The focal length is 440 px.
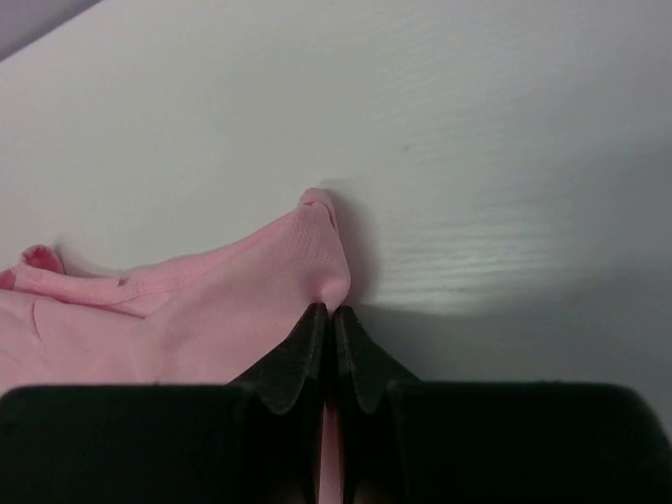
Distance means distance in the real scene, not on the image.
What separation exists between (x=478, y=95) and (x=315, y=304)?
0.08m

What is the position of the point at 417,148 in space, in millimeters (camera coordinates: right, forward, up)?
(25, 134, 32)

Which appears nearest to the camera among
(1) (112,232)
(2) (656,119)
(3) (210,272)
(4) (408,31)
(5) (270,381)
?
(5) (270,381)

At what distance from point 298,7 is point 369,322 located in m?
0.12

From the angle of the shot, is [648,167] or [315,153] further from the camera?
[315,153]

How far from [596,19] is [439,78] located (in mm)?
41

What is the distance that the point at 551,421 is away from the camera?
0.03m

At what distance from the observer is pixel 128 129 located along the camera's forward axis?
8.02 inches

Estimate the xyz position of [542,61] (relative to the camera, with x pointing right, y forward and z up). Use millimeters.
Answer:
(56, 117, 52)

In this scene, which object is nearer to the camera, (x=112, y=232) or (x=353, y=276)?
(x=353, y=276)

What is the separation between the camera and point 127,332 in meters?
0.20

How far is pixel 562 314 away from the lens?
0.11 metres

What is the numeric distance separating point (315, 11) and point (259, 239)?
0.274 feet

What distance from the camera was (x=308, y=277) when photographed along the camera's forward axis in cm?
14.8

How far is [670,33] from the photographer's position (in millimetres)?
104

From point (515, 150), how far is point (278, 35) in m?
0.10

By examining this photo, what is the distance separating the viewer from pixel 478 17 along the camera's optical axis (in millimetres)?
126

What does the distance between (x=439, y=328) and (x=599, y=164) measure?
0.06 m

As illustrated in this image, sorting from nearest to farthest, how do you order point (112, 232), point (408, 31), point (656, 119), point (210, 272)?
point (656, 119)
point (408, 31)
point (210, 272)
point (112, 232)

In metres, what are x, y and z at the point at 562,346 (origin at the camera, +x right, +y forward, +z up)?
(0.060, 0.114, -0.025)

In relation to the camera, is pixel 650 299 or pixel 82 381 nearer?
pixel 650 299

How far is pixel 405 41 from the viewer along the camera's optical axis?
0.14 meters

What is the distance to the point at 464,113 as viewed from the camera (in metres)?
0.13
